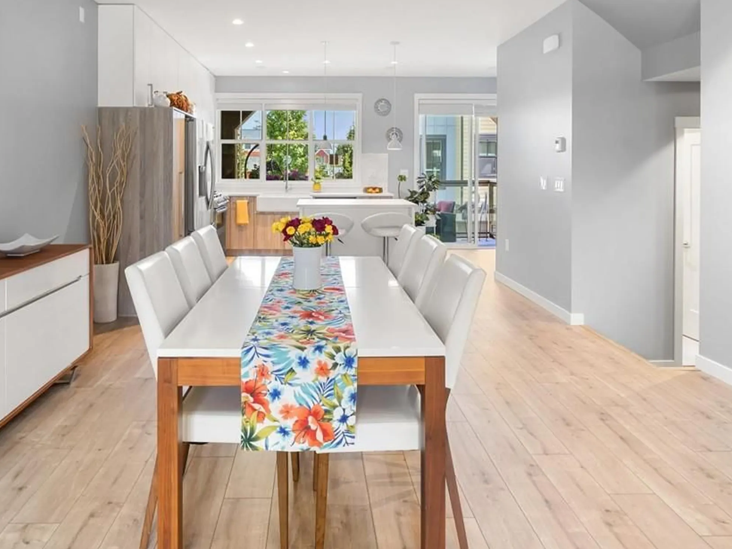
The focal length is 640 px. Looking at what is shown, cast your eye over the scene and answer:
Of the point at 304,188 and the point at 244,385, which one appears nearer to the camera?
the point at 244,385

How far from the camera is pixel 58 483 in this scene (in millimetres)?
2650

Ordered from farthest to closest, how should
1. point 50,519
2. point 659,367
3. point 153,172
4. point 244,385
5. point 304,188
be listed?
point 304,188 > point 153,172 > point 659,367 > point 50,519 > point 244,385

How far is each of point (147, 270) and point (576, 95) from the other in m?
4.23

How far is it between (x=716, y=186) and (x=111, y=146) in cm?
442

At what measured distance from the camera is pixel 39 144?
4.07m

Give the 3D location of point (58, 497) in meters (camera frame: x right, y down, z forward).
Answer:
(-1.20, 0.85, 2.55)

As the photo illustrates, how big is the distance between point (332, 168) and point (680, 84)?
18.9ft

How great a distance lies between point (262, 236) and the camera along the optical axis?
365 inches

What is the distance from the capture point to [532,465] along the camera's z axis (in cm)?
296

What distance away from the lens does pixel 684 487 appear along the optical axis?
2.81 m

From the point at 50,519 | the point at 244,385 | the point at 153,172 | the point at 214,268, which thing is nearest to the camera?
the point at 244,385

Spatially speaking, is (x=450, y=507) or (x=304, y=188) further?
(x=304, y=188)

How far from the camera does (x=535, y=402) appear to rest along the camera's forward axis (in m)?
3.73

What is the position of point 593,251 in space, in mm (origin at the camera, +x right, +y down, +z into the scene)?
(1877, -232, 5483)

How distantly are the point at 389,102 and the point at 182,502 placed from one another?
8690mm

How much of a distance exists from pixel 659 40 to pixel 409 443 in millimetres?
4364

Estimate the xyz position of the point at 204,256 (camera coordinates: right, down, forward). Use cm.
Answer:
(-85, -11, 327)

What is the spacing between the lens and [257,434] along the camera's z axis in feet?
6.49

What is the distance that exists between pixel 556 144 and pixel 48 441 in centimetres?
455

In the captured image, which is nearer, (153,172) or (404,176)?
(153,172)

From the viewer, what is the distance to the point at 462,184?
1047 centimetres

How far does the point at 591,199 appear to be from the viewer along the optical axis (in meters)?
5.39
